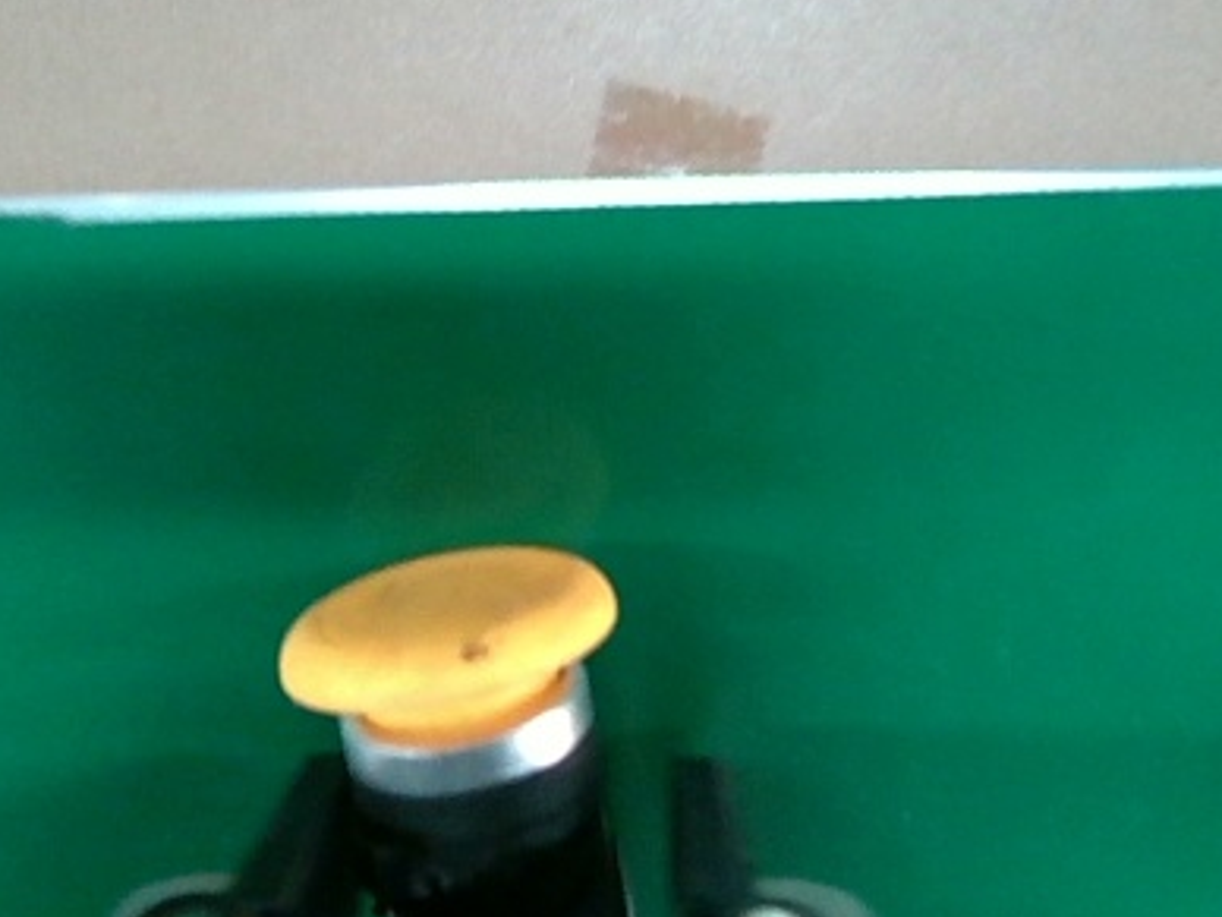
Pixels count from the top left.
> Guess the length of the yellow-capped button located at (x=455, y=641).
approx. 0.038 m
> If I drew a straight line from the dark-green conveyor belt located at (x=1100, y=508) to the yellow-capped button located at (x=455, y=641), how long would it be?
approx. 0.083 m
